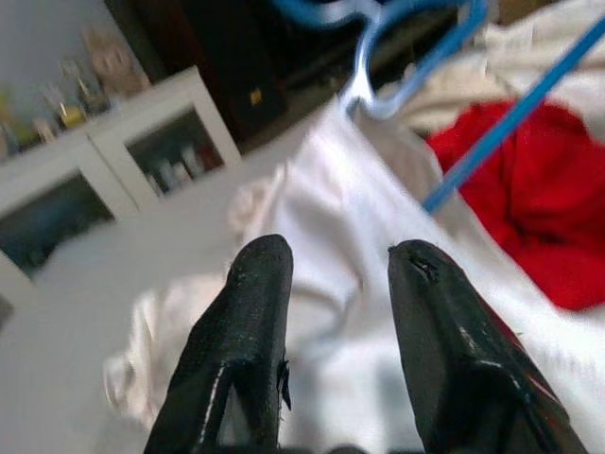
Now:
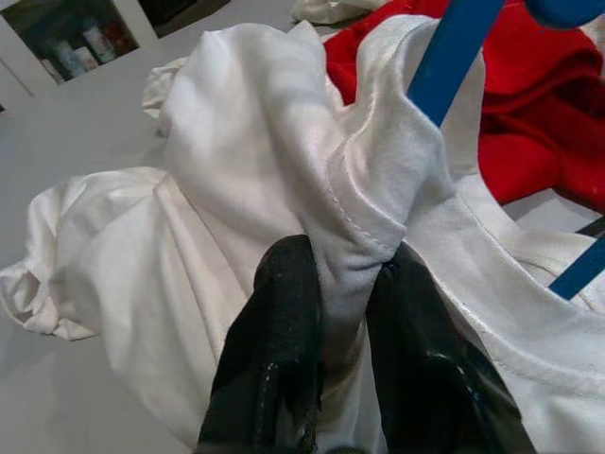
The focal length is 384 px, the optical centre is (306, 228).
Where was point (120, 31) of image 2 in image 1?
[210, 151]
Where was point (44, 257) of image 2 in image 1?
[141, 349]
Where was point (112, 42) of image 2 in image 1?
[203, 159]
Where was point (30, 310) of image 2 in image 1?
[125, 398]
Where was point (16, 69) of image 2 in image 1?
[127, 184]
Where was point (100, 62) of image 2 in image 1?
[191, 176]
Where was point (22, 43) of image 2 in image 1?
[134, 164]
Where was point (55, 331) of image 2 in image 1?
[142, 420]
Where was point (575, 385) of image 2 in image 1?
out of view
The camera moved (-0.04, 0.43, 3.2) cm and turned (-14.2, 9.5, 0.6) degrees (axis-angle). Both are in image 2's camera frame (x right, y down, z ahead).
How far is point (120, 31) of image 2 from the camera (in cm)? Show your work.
Same point in image 1: (210, 151)
Lens distortion: small
Corrected for the turn = (210, 151) rotated by (14.2, -9.5, -0.6) degrees = (125, 37)
Shift in y = 37 - 31 = 6 px, too small to triangulate
Estimated depth ~ 101.1 cm
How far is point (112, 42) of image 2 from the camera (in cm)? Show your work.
Same point in image 1: (203, 159)
Lens distortion: small
Corrected for the turn = (203, 159) rotated by (14.2, -9.5, -0.6) degrees = (117, 47)
Shift in x = 117 - 112 = 5 px, too small to triangulate
Estimated depth ~ 101.9 cm
